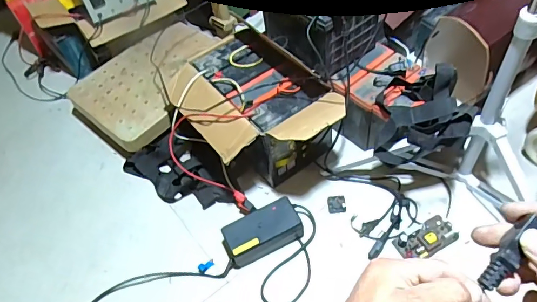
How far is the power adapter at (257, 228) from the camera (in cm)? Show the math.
Endpoints: (225, 250), (297, 213)
Actual size ≈ 17.7 cm
Size in pixels = √((297 - 225)² + (250 - 213)²) = 81 px
Focal length ≈ 430 px
Distance from the camera = focal length · actual size / size in pixels = 430 · 17.7 / 81 = 94.0 cm
